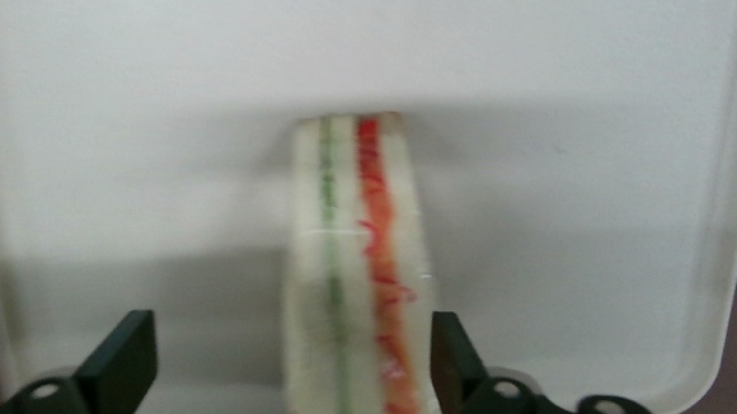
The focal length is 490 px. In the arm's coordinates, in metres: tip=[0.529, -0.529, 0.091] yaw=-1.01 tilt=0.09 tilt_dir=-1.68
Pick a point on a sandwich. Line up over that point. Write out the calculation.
Sandwich: at (356, 285)
Where the gripper would land: (297, 295)
Error right in the picture ≈ 0.022 m
Error up in the picture ≈ 0.005 m
Picture right, in the arm's axes = (cos(yaw), sin(yaw)) = (cos(-1.01), sin(-1.01)) = (0.532, -0.847)
Picture up, in the arm's axes = (-sin(yaw), cos(yaw)) = (0.847, 0.532)
Move = error right × picture right + error up × picture up = 0.022 × (0.532, -0.847) + 0.005 × (0.847, 0.532) = (0.016, -0.016) m
New position = tip + move = (0.529, -0.529) + (0.016, -0.016) = (0.545, -0.545) m
Distance to move = √(0.016² + (-0.016)²) = 0.023 m
Lined up to begin with (within 0.02 m)? 0.023 ≥ 0.02, so no
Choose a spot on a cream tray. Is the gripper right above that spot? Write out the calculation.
Cream tray: at (116, 42)
Where the gripper would land: (297, 295)
Error right in the picture ≈ -0.076 m
Error up in the picture ≈ 0.093 m
Picture right, in the arm's axes = (cos(yaw), sin(yaw)) = (cos(-1.01), sin(-1.01)) = (0.532, -0.847)
Picture up, in the arm's axes = (-sin(yaw), cos(yaw)) = (0.847, 0.532)
Move = error right × picture right + error up × picture up = -0.076 × (0.532, -0.847) + 0.093 × (0.847, 0.532) = (0.038, 0.114) m
New position = tip + move = (0.529, -0.529) + (0.038, 0.114) = (0.567, -0.415) m
Distance to move = √(0.038² + 0.114²) = 0.120 m
Lined up (within 0.02 m)? 0.120 ≥ 0.02, so no
